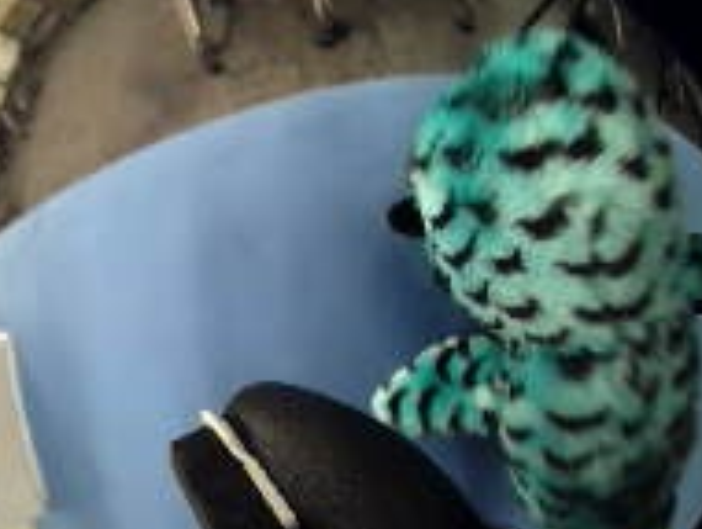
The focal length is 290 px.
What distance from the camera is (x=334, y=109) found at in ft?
0.42

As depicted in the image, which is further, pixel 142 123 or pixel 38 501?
pixel 142 123

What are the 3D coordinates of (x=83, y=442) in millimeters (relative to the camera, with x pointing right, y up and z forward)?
(-188, -147, 129)

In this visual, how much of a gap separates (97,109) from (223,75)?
85.0cm

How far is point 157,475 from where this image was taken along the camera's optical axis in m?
0.12

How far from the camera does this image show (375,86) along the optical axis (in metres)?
0.13

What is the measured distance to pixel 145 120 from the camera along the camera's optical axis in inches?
37.98

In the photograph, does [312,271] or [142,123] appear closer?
[312,271]

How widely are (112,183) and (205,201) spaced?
84mm

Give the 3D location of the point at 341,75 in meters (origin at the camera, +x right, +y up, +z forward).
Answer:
(0.022, 0.616, 0.890)

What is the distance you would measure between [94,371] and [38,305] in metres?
0.10

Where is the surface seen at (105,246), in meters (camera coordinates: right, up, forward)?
(-0.152, 0.014, 0.136)

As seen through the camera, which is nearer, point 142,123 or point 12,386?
point 12,386

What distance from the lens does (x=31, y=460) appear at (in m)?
0.13

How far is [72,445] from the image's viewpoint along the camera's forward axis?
0.13 m

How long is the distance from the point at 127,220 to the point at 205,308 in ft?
0.27

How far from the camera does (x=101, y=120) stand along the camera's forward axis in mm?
1004

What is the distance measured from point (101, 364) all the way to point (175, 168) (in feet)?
0.46

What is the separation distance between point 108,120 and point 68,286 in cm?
149.4

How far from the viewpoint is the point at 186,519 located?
0.381 ft

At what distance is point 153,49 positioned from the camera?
1.01 metres
